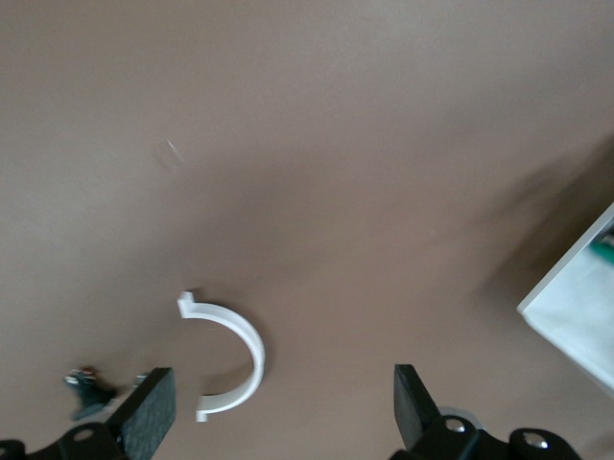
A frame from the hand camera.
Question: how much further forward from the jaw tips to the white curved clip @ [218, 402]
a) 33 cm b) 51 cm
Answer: a)

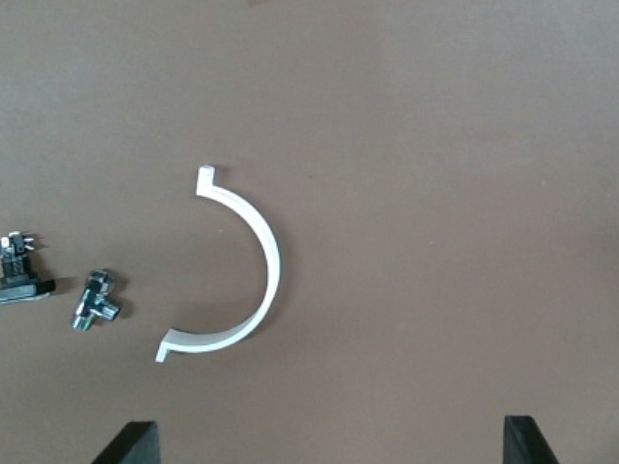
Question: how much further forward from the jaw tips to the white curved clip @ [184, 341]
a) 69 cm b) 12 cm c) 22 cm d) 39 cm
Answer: d)

